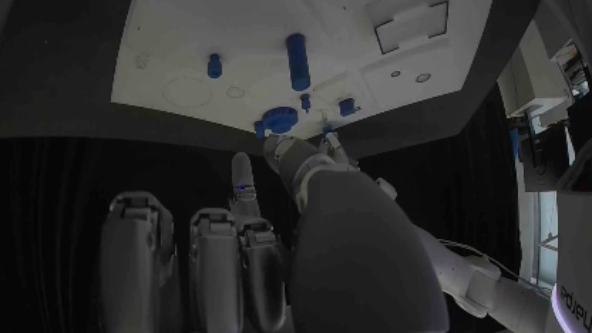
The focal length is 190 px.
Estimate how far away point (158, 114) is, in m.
0.237
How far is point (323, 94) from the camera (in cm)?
26.3
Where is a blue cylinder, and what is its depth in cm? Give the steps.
Position in the image: (299, 73)
Opposite edges: (294, 34), (302, 90)
Span in the image = √((302 − 294)² + (90 − 34)²) = 57 px
True span ≈ 4.1 cm
Distance from the camera = focal length × true span ÷ span in the image = 190 × 4.1 ÷ 57 = 13.7 cm
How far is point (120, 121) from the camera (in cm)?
22.0
